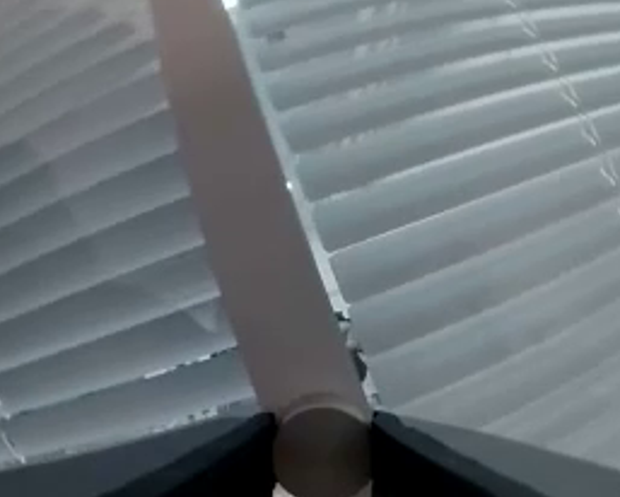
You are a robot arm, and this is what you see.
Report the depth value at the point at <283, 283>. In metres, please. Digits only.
0.116
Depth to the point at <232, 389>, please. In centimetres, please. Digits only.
13.7
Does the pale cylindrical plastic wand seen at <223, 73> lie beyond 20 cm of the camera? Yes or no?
no
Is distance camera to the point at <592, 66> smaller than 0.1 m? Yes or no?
no
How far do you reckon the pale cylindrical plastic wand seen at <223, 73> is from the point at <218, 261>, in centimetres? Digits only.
7.2
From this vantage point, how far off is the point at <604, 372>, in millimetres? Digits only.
129
